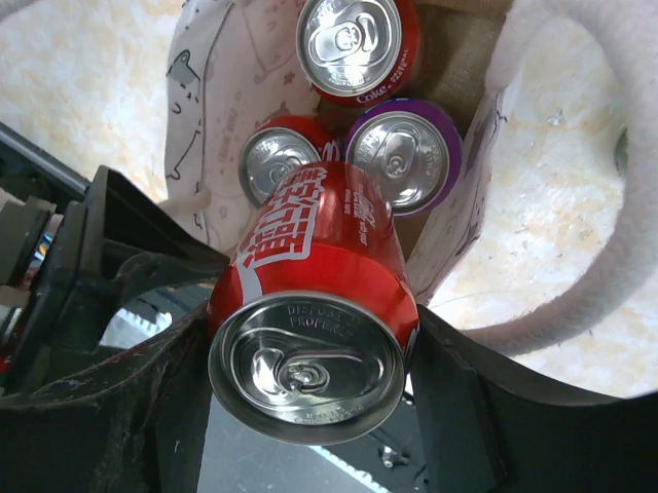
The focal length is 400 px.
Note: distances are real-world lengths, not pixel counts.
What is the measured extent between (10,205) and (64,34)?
32.6cm

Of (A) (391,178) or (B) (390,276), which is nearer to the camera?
(B) (390,276)

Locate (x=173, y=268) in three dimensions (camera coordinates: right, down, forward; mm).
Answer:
(-61, 7, 159)

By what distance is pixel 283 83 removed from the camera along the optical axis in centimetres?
26.7

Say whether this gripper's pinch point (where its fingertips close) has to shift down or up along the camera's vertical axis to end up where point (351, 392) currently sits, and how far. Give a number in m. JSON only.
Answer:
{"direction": "down", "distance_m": 0.020}

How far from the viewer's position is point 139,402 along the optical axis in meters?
0.071

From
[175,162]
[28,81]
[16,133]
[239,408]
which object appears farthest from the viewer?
[16,133]

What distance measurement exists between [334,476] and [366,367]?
0.410 metres

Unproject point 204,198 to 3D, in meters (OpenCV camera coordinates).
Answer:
(-0.072, -0.030, 0.231)

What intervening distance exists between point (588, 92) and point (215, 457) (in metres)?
0.540

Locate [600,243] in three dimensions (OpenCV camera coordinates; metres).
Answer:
(0.202, -0.005, 0.296)

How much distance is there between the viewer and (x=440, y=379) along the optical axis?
0.101m

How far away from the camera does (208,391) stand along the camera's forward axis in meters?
0.116

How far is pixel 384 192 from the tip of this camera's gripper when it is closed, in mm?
91

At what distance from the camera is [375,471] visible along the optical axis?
431 millimetres

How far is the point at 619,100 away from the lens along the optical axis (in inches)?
10.41

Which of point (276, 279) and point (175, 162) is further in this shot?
point (175, 162)

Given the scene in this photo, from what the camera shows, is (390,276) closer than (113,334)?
Yes

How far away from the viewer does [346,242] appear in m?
0.114

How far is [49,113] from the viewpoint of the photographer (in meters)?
0.414

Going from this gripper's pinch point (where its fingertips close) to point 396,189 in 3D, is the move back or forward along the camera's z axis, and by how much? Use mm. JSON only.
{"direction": "forward", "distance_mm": 66}

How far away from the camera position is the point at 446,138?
0.200 m

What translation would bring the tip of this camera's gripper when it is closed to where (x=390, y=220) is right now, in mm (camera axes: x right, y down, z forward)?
(27, -31, 3)

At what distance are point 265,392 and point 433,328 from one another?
50mm

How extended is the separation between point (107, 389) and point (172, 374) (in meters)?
0.020

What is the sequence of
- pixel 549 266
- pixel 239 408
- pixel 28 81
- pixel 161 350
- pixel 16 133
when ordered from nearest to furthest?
pixel 161 350 → pixel 239 408 → pixel 549 266 → pixel 28 81 → pixel 16 133

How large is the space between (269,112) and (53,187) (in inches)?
12.44
